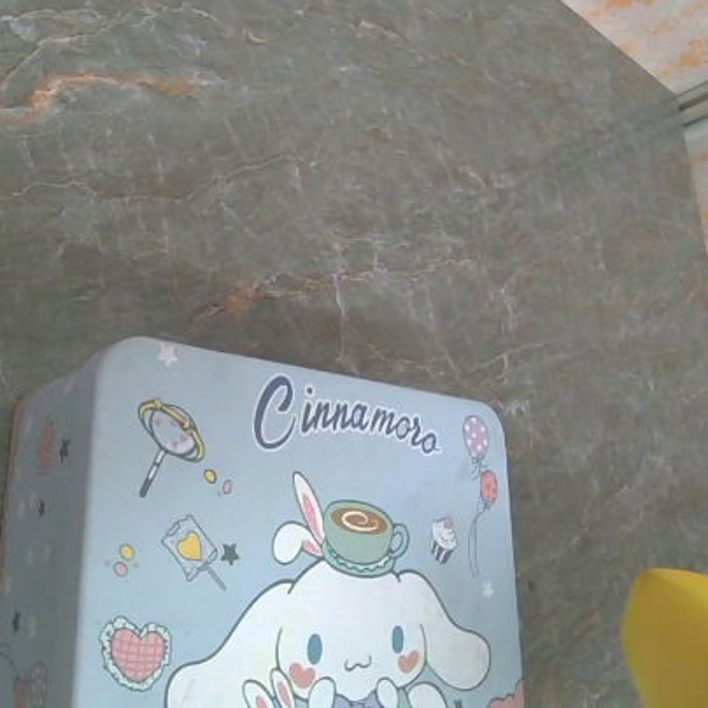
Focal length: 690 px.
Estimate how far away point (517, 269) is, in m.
0.45
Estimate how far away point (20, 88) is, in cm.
26.1
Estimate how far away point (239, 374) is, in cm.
20.1
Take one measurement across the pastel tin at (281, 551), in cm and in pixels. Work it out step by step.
Actual size ≈ 18.2 cm
Endpoints: (0, 551), (512, 551)
Size in the image = 512 - 0 = 512 px
